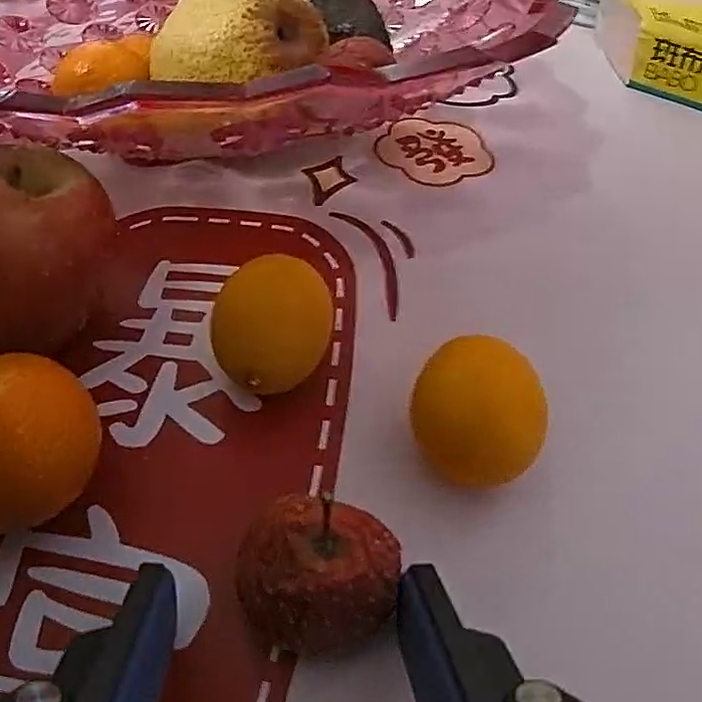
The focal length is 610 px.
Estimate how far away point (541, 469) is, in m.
0.15
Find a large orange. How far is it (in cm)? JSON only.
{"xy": [8, 440], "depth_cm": 11.5}
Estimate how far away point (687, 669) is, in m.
0.11
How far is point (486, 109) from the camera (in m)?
0.25
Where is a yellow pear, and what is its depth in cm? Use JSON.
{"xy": [234, 30], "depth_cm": 17.2}
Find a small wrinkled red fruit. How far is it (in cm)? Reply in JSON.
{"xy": [318, 578], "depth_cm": 10.7}
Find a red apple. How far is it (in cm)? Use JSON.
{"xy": [0, 257], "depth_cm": 13.1}
